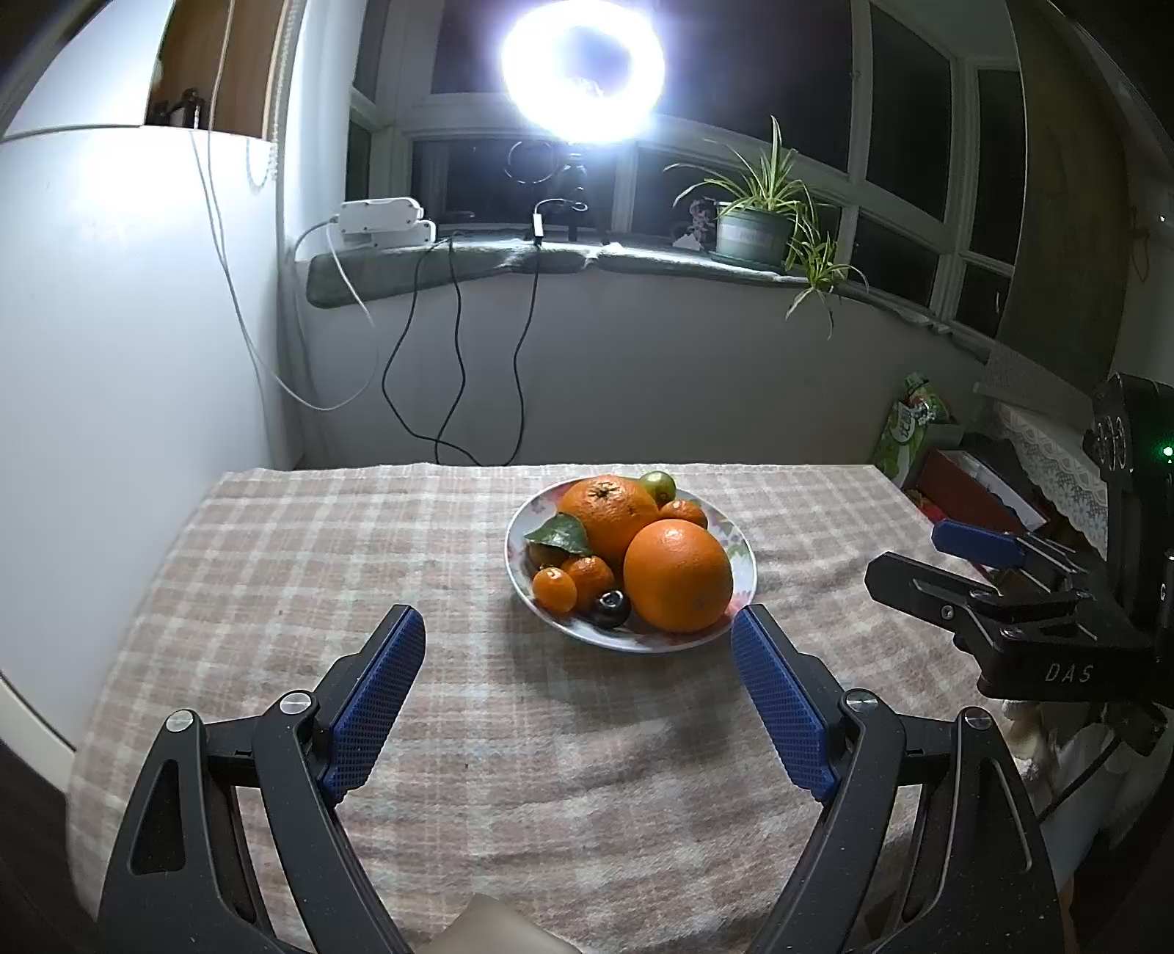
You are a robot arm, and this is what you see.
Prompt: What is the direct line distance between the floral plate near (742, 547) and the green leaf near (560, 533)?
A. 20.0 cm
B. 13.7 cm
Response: B.

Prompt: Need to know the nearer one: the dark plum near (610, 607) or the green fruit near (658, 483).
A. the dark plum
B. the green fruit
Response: A.

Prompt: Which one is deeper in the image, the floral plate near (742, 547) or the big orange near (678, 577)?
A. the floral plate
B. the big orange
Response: A.

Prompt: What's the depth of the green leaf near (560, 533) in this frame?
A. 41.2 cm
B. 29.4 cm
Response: B.

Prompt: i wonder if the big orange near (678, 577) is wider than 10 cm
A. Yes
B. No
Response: B.

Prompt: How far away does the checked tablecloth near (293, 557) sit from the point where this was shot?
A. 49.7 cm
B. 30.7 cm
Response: B.

